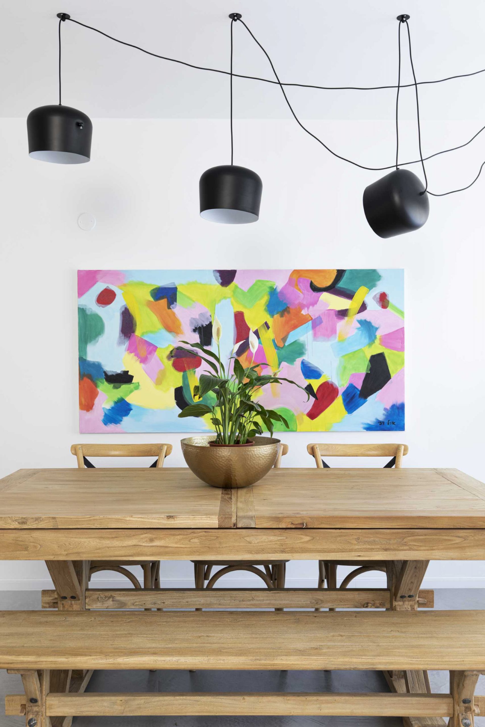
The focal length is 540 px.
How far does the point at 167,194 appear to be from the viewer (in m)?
3.48

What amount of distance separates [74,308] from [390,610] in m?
2.51

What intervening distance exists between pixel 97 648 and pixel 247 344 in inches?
82.9

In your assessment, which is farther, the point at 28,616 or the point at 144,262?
the point at 144,262

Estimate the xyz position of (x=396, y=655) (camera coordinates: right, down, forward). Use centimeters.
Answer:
(45, 86, 158)

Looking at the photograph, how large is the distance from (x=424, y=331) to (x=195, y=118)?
6.62ft

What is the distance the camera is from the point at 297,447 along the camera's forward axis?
347cm

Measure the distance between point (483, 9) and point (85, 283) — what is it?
2.54 meters

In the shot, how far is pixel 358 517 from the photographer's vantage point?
5.59 feet

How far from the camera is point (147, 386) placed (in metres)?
3.42

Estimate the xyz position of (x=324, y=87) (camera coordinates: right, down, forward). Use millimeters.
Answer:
(463, -1559, 3027)

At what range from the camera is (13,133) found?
3430 millimetres

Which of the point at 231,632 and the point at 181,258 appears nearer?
the point at 231,632

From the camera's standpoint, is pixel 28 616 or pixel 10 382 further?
pixel 10 382

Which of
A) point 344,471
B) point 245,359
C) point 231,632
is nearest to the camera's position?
point 231,632

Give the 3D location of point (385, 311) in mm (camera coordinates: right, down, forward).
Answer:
(921, -337, 3451)

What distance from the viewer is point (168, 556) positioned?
1.72 m

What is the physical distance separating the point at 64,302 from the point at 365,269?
6.41ft

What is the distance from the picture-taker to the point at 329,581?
103 inches

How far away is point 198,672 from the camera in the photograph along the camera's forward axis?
2453 mm

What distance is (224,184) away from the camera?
239cm

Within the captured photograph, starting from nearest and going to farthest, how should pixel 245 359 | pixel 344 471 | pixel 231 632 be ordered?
pixel 231 632 < pixel 344 471 < pixel 245 359

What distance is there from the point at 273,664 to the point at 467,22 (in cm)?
275
